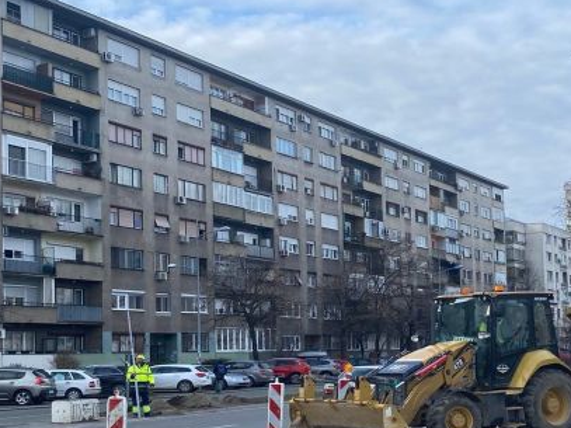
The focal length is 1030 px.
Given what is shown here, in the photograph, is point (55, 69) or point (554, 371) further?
point (55, 69)

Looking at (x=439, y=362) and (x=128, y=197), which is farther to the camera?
(x=128, y=197)

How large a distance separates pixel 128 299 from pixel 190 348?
620cm

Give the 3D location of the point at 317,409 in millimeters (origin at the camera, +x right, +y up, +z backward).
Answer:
(530, -3230, -16980)

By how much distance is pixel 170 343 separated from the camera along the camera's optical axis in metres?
66.8

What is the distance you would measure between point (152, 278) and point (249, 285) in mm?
6220

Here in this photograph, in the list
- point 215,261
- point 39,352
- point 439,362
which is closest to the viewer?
point 439,362

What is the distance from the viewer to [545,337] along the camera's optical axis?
17645 millimetres

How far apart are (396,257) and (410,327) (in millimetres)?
6169

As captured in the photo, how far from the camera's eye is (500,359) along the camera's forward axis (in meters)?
17.0

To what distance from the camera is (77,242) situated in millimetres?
61508

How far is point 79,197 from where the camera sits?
6236 cm

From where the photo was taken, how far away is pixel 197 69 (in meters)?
72.8

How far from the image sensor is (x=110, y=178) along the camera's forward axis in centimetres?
6386

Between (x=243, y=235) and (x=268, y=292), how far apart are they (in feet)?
34.4

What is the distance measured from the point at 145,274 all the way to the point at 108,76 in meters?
12.2

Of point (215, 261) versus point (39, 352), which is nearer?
point (39, 352)

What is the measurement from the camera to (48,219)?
193 ft

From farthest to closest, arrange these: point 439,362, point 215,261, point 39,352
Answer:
1. point 215,261
2. point 39,352
3. point 439,362

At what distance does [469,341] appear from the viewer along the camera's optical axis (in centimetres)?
1697

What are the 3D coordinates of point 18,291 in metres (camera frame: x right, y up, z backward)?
(-14.41, -4.26, -57.57)

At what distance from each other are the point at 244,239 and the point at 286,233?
531 cm

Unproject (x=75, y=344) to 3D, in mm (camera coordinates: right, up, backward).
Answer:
(-12110, -7587, -60702)
